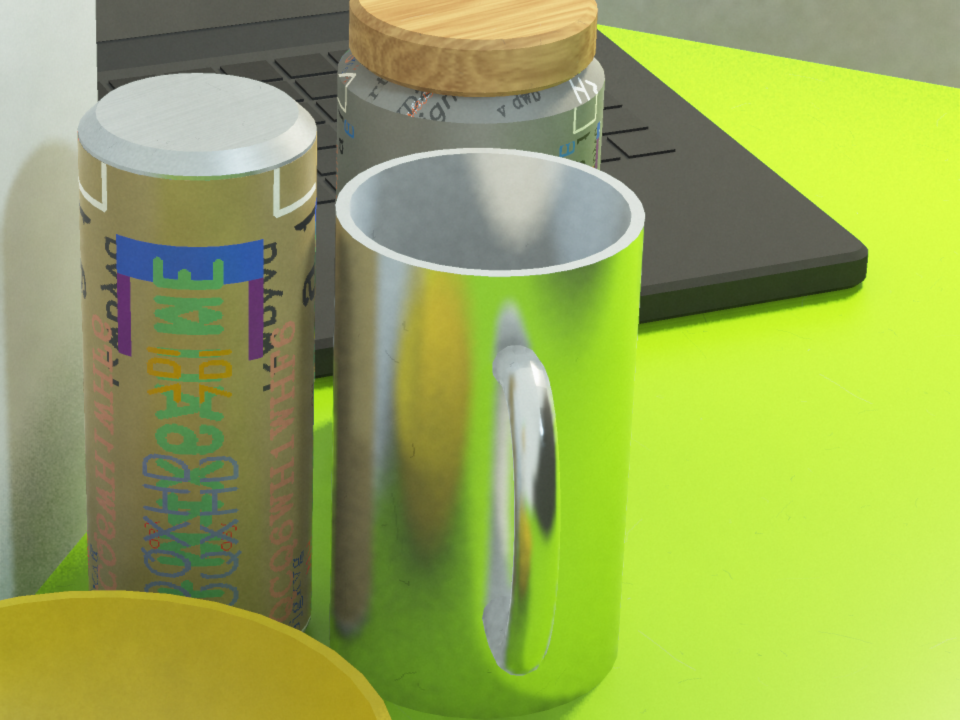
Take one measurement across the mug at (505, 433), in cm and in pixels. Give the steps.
True span ≈ 6.8 cm
Opposite edges: (332, 431), (630, 435)
Span in the image = √((630 − 332)² + (435 − 431)²) = 298 px
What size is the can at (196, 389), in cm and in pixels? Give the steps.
True span ≈ 12.0 cm
Opposite edges: (196, 598), (197, 73)
Span in the image = √((197 − 196)² + (598 − 73)²) = 525 px
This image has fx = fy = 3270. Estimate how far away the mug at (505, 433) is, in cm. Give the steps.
Depth = focal length × true span / span in the image = 3270 × 6.8 / 298 = 74.6 cm
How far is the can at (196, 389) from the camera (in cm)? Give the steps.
Depth = focal length × true span / span in the image = 3270 × 12.0 / 525 = 74.7 cm
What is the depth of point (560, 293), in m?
0.71
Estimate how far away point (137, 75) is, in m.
1.06
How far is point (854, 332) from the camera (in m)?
0.94
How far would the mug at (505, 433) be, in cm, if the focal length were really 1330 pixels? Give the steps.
Depth = focal length × true span / span in the image = 1330 × 6.8 / 298 = 30.3 cm
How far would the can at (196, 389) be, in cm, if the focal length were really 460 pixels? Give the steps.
Depth = focal length × true span / span in the image = 460 × 12.0 / 525 = 10.5 cm
